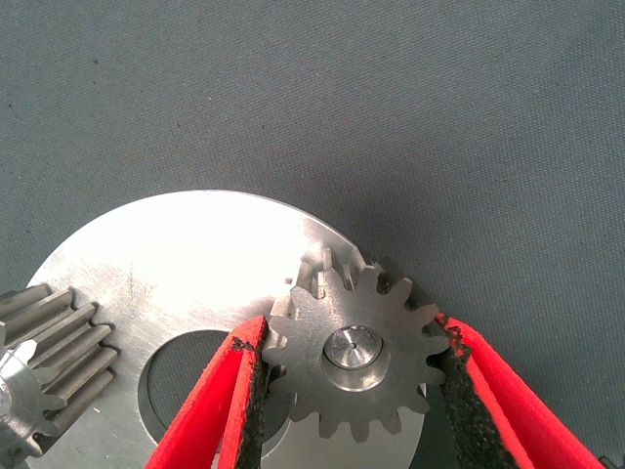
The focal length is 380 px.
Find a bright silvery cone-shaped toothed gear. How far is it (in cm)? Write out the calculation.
Pixel: (348, 346)
Edges: (269, 317), (427, 383)
Apparent size = sqrt((427 - 269)^2 + (383 - 317)^2) = 171 px
Real size ≈ 3.8 cm
Distance from the camera = focal length * real size / apparent size = 380 * 3.8 / 171 = 8.4 cm
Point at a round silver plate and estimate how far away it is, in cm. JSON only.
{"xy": [177, 264], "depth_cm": 11.3}
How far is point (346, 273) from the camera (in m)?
0.088
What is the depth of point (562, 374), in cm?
13.2
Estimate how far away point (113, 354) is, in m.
0.116
